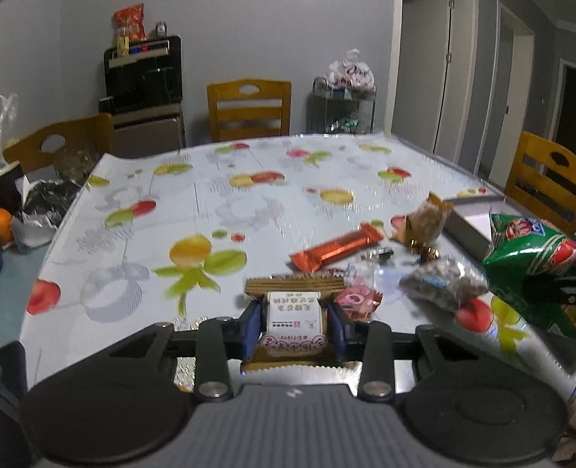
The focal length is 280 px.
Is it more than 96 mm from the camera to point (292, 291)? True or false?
true

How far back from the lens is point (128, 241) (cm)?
Seen from the camera, point (128, 241) lies at a depth of 33.1 cm.

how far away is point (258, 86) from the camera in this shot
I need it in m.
Measured from the camera, point (258, 86) is 1.258 m away.

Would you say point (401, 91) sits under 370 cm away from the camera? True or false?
true

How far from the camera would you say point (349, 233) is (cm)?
In camera coordinates, point (349, 233) has a depth of 33.2 cm.

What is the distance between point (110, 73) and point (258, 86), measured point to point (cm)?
As the crow flies, point (110, 73) to point (258, 86) is 77.4 cm.

